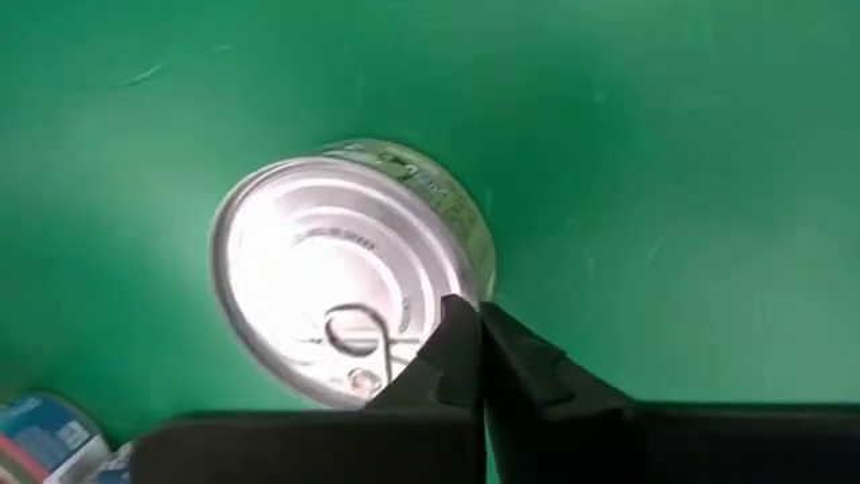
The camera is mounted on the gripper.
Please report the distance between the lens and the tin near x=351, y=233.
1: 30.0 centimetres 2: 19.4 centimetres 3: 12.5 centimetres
3
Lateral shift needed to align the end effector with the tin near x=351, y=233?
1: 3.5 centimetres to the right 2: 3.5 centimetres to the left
2
